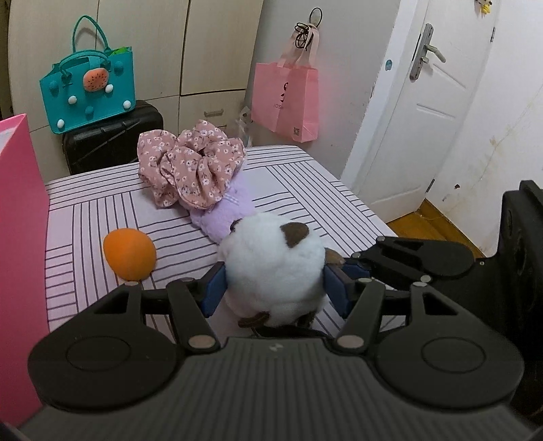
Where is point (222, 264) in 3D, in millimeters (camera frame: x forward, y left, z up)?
(149, 31, -33)

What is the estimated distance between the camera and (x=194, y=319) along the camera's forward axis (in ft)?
0.235

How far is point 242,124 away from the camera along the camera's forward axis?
1.137 meters

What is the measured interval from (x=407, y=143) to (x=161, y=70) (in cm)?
103.9

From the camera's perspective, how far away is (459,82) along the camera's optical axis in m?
0.847

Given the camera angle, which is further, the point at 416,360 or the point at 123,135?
the point at 123,135

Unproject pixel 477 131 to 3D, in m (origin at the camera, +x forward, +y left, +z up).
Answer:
(1.087, -1.209, 0.460)

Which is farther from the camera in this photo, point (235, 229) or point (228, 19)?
point (228, 19)

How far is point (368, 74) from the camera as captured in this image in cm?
63.9

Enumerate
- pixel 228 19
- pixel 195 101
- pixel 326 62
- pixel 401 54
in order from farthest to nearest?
pixel 195 101, pixel 228 19, pixel 326 62, pixel 401 54

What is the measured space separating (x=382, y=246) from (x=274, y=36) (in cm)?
105.6

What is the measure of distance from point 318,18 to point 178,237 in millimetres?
888

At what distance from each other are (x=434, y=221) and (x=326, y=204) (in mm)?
1556

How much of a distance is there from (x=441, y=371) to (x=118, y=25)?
102.6 centimetres

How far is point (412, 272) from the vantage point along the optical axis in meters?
0.147

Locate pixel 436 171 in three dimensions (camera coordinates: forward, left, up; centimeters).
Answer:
(132.6, -100.9, 23.4)

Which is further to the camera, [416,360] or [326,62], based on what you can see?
[326,62]

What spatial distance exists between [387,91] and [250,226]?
0.736 meters

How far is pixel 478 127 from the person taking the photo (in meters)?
1.073

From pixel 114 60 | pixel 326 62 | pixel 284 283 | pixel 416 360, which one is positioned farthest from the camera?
pixel 326 62

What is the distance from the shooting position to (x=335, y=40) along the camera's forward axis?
68.5 cm

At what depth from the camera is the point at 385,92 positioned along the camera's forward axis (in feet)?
2.204

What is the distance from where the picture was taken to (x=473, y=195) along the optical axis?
121.6 cm
